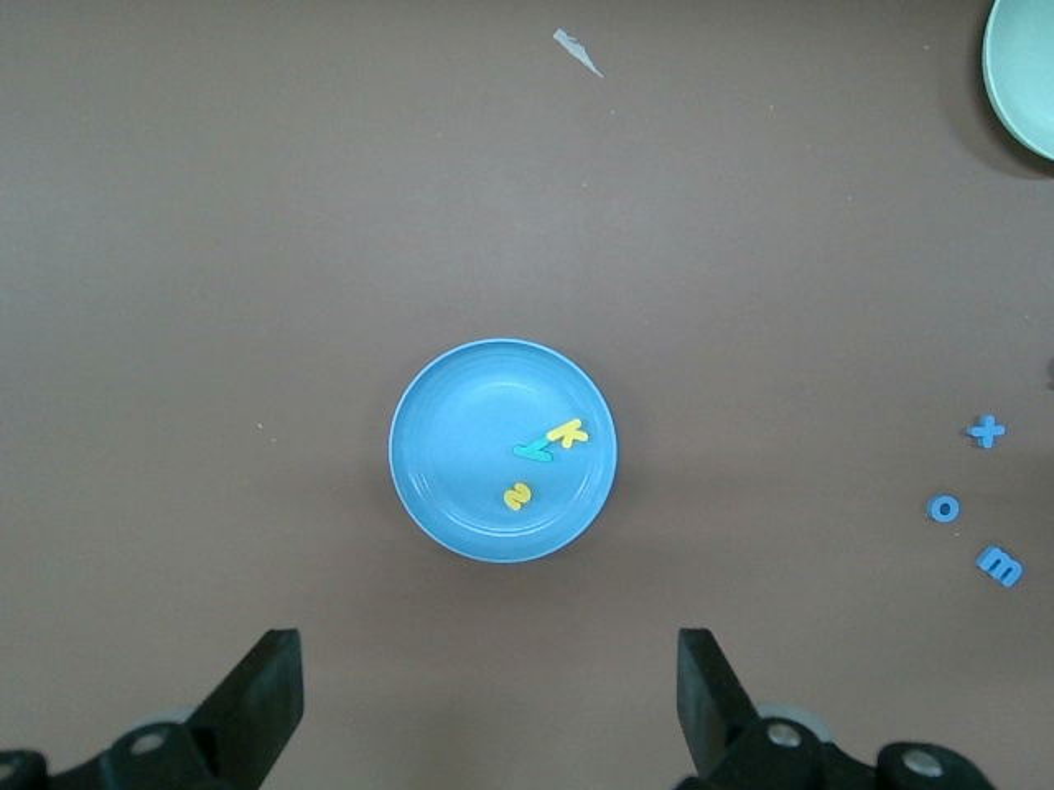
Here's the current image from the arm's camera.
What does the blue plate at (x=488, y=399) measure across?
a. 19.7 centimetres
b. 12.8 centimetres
a.
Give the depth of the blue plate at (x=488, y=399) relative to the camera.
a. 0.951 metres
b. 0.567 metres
b.
